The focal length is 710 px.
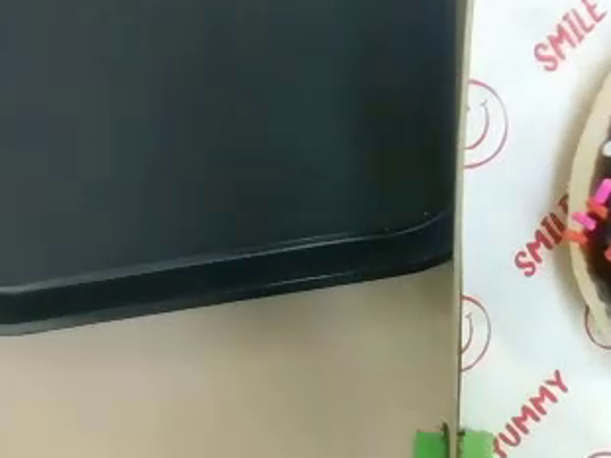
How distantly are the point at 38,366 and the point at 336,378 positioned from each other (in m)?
0.124

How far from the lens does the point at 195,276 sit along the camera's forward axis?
270 mm

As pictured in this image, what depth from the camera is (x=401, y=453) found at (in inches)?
11.25

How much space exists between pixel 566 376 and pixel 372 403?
0.149 metres

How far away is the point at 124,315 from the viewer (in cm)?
26.9

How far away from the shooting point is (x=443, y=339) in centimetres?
27.9

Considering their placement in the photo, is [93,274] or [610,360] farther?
[93,274]

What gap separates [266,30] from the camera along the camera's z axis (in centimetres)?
26.4

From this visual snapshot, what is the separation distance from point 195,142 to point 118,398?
107 millimetres

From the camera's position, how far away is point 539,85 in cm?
13.5

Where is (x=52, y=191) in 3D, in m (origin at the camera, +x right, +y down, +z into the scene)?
(-0.101, -0.015, 0.269)

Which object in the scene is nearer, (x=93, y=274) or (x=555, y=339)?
(x=555, y=339)

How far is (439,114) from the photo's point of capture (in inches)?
10.58

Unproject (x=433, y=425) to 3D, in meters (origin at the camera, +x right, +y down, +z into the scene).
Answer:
(0.052, 0.082, 0.284)

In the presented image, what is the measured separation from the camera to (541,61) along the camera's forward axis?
0.135 meters

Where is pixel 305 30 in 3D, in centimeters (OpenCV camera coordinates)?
(-0.1, -7.6, 26.4)

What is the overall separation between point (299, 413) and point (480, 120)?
0.178 meters

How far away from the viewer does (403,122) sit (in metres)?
0.269

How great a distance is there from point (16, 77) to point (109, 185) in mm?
59

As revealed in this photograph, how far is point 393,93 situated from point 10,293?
172mm

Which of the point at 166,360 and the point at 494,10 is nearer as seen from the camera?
the point at 494,10
